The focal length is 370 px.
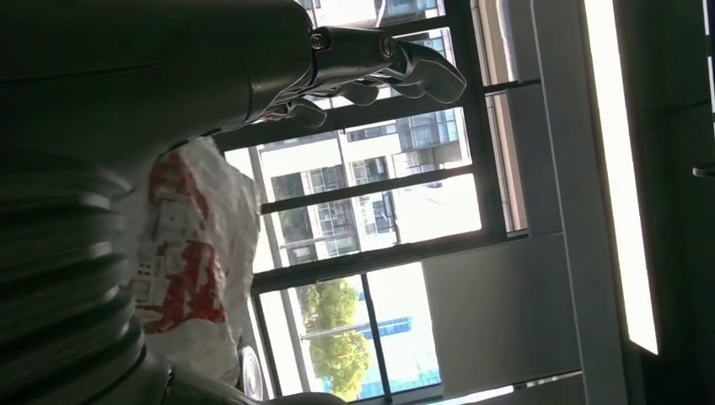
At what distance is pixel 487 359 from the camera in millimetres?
3305

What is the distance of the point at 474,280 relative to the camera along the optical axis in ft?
10.780

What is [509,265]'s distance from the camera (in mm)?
3278

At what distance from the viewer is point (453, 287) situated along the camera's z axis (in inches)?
129.42

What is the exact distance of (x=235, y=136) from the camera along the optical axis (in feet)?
10.149

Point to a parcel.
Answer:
(190, 269)

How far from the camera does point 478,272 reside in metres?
3.282
